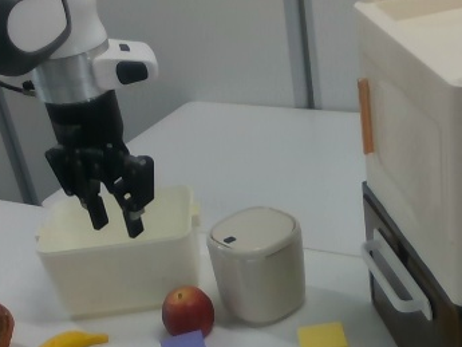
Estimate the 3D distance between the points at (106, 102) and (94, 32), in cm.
7.3
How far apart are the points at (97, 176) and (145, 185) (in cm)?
6.1
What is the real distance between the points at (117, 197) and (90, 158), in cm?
5.2
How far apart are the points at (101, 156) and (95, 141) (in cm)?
3.0
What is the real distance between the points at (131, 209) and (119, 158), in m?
0.07
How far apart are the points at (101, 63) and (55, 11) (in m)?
0.08
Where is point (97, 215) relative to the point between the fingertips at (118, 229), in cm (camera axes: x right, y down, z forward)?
-2.5, -1.7, -0.2
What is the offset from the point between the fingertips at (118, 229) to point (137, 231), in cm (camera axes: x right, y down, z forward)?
2.7, 0.4, -2.7
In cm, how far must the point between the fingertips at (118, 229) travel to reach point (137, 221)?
4.4
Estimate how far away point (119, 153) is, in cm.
89.0
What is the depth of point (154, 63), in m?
0.84
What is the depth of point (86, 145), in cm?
86.4
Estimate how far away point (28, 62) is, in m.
0.74
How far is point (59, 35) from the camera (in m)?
0.75
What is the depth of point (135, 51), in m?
0.84
